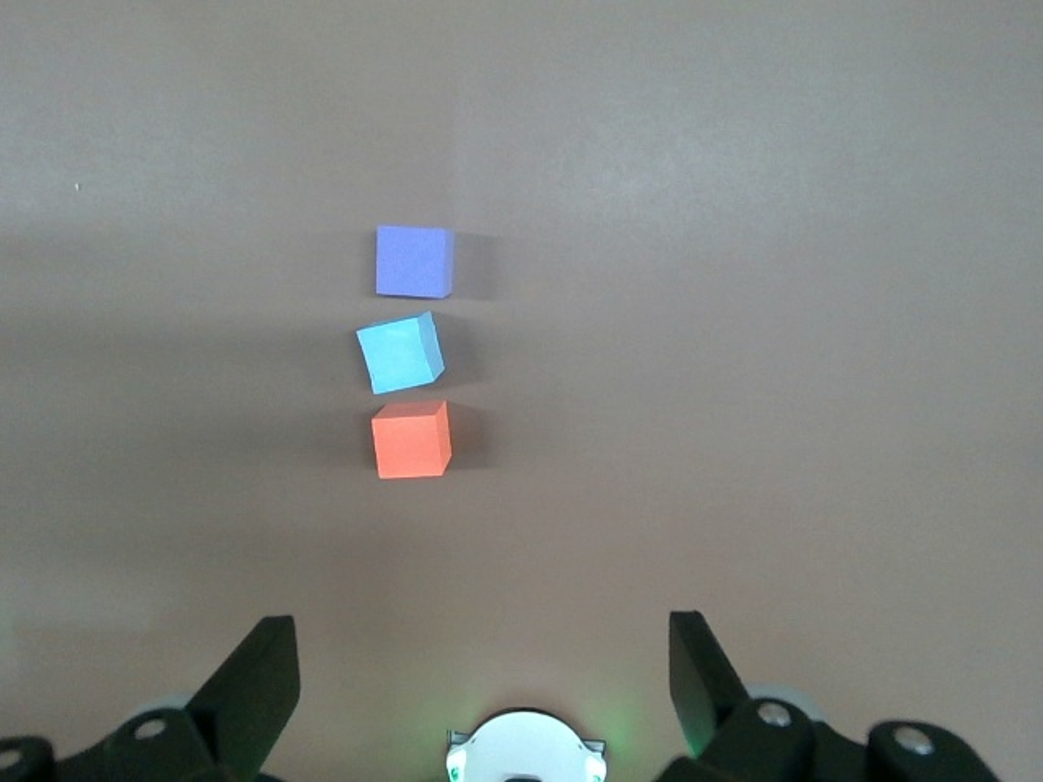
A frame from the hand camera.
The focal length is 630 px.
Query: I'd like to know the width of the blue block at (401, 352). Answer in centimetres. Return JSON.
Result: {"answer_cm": 7.0}
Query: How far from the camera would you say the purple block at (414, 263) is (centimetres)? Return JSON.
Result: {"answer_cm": 55.2}
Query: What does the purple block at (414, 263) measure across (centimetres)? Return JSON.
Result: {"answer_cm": 6.9}
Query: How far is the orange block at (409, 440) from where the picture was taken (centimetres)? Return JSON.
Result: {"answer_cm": 59.7}
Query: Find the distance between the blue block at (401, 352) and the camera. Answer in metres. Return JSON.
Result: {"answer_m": 0.574}
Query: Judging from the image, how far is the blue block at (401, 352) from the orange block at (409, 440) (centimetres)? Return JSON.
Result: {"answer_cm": 8.5}
